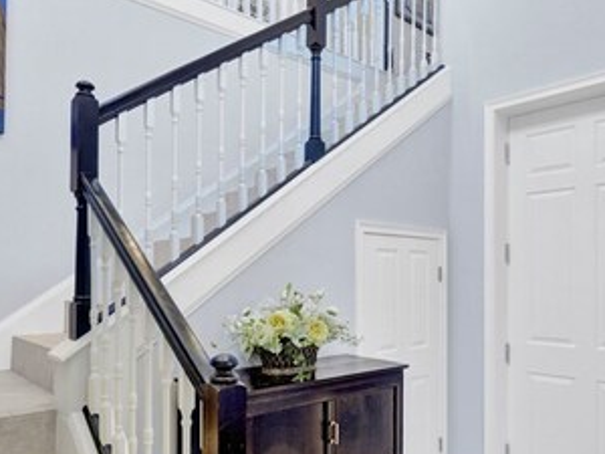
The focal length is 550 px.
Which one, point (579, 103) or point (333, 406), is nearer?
point (333, 406)

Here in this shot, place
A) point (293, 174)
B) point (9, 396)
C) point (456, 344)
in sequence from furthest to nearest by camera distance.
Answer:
point (456, 344), point (293, 174), point (9, 396)

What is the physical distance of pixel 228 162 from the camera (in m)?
3.70

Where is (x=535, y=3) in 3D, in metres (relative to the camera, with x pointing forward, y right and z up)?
(3.48, 1.42, 1.32)

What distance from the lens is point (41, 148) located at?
125 inches

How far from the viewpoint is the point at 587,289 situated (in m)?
3.11

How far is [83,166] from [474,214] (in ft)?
7.88

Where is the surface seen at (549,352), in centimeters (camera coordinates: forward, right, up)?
(322, 151, -77)

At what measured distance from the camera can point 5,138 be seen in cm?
306

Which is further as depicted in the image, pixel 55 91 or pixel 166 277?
pixel 55 91

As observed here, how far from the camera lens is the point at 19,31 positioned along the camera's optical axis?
124 inches

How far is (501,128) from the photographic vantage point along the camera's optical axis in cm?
360

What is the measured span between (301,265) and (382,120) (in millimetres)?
1084

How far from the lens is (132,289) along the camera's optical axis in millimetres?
1758

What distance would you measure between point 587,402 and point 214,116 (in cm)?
293

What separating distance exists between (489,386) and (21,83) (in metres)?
3.22

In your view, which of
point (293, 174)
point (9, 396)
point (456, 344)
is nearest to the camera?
point (9, 396)

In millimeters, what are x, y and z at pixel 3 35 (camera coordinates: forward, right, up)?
(3085, -1570, 981)

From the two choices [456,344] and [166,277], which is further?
[456,344]

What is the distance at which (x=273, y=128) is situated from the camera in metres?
3.80

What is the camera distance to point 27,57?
3.19m

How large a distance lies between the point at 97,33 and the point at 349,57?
1.59 metres

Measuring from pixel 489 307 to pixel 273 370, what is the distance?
1731mm
